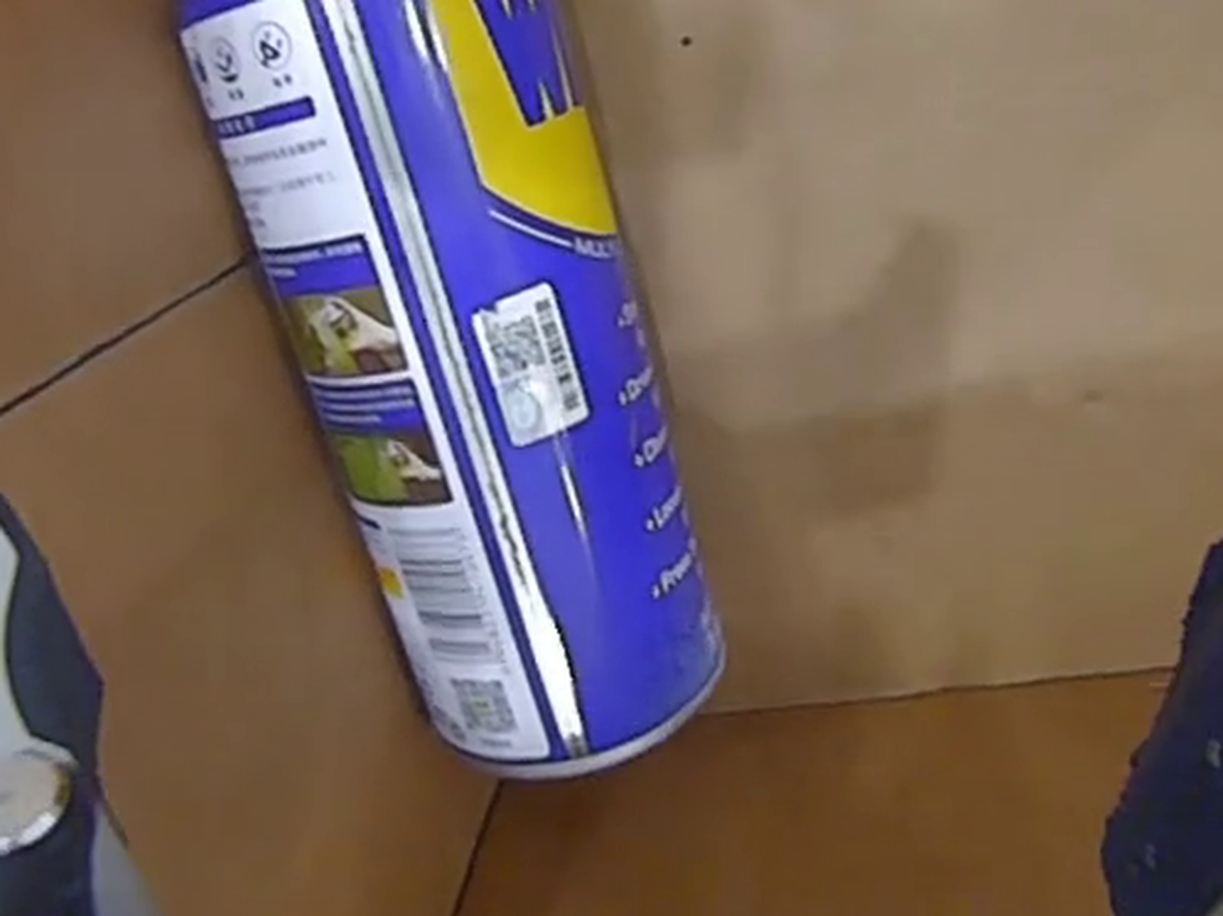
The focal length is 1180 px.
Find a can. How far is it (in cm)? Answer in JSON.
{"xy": [448, 318], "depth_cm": 19.4}
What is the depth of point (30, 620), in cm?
10.0
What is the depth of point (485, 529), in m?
0.21
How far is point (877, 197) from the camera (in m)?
0.24
